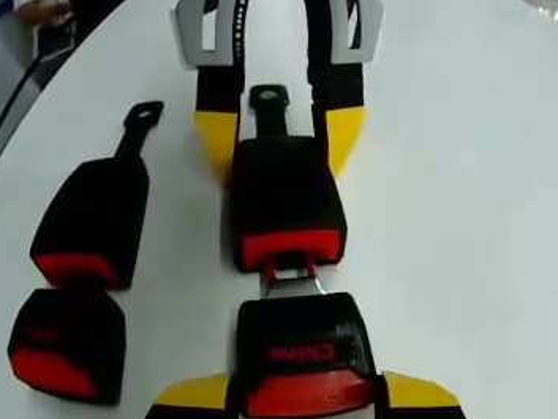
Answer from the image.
measured depth of the spot at pixel 228,130 (cm): 16.3
camera-nearest of the spot at pixel 174,378 and the spot at pixel 15,201: spot at pixel 174,378
the spot at pixel 282,381 distance from viewpoint (cm): 9.9
measured depth of the spot at pixel 193,37 (cm): 13.2
foreground pick, the spot at pixel 182,120 vs the spot at pixel 465,234: spot at pixel 465,234
